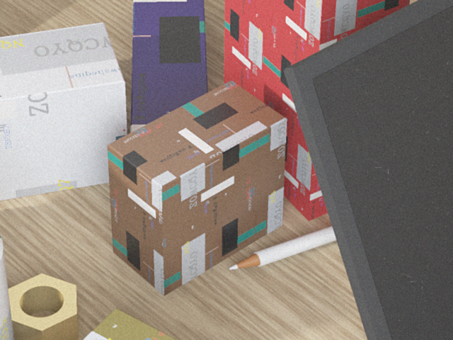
### So how far away from us is the box at (197, 185) in this picture, in centimetres? Digits only.
82.5

### From where this photo was taken, how far away is the nut at (42, 299), in centimetres? Digits only.
84.3

### What's the camera's distance to the surface at (176, 151), in centimetres? Digits only.
82.7

### What's the range from the camera to the surface at (139, 162), in centimetres? Digits only.
81.9

### Is the distance from the camera to the surface at (304, 125) greater than the distance to the surface at (127, 89)? Write 1 for yes and 0 for no.
0

### Checking: how far is the surface at (226, 254) from my camera right now, in centimetres? Digits only.
88.1

